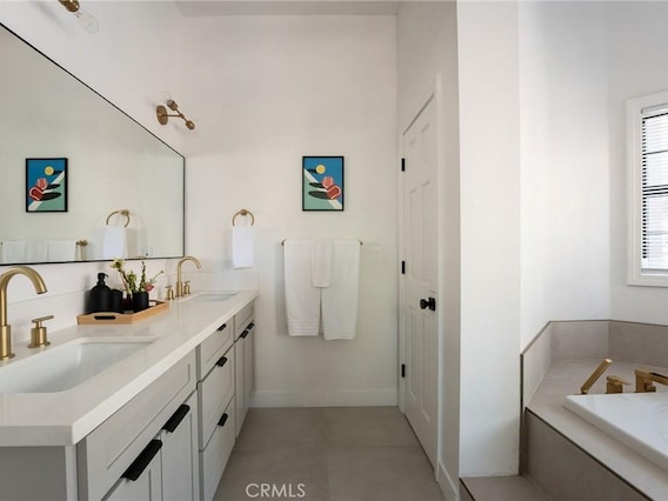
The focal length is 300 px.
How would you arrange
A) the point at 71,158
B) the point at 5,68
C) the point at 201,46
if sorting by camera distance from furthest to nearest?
the point at 201,46
the point at 71,158
the point at 5,68

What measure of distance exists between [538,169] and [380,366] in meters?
1.68

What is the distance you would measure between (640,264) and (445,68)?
1548 millimetres

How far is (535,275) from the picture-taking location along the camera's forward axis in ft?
5.12

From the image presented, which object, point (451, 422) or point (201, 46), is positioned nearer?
point (451, 422)

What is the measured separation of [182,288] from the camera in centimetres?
204

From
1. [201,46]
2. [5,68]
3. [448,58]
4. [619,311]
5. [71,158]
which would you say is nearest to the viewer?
[5,68]

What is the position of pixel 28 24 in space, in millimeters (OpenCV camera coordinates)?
(-1087, -805, 1000)

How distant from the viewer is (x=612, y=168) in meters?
1.84

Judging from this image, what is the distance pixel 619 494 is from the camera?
92cm

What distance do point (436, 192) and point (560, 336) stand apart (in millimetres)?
1157

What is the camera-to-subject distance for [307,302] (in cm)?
224

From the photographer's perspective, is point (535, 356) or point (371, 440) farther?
point (371, 440)

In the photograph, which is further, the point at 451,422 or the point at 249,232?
the point at 249,232

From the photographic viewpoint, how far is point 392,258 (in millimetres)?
2382

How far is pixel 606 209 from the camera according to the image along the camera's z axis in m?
1.84

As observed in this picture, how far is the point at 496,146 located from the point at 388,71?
1432 mm

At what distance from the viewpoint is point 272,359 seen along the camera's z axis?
2.31 m

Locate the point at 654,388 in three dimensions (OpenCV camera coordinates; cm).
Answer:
(135, 59, 135)

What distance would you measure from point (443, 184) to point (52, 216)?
1.69 metres

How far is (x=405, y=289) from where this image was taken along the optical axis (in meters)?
2.20

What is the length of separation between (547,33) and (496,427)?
2.05m

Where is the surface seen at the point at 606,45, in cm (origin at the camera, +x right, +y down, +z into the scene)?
(157, -119, 183)
